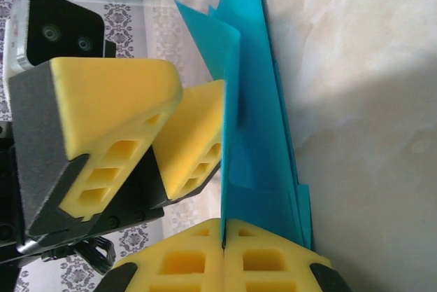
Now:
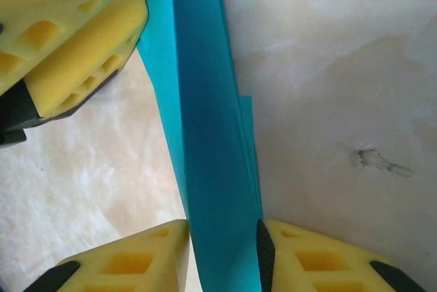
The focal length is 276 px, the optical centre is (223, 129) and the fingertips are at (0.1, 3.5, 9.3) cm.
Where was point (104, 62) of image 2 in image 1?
[209, 150]
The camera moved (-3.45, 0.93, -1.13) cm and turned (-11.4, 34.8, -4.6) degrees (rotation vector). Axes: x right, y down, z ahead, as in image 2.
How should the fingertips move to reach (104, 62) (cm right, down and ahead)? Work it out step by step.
Match in image 1: (209, 150)
Lens distortion: small
With the camera's turn undone = (209, 150) rotated by (11.4, -34.8, 4.6) degrees = (9, 81)
Disparity in x = 9 − 104 = -95 px
Pixels from centre = 9 − 223 = -214 px
Depth = (focal length × move right − pixels from centre × move ahead) / disparity = (276 × (-3.45) − (-214) × (-1.13)) / (-95) = (-952.2 − 241.82) / (-95) = -1194.02 / (-95) = 12.6 cm
Right of the camera = (x − centre x) × depth / focal length = (104 − 223) × 12.6 / 276 = -5.4 cm
Down from the camera = (y − centre y) × depth / focal length = (62 − 129) × 12.6 / 276 = -3.1 cm
Offset = (right, down, depth) − fingertips = (-5.4, -3.1, 12.6) − (0.1, 3.5, 9.3) = (-5.5, -6.6, 3.3) cm
Would the fingertips close on that exact spot? no
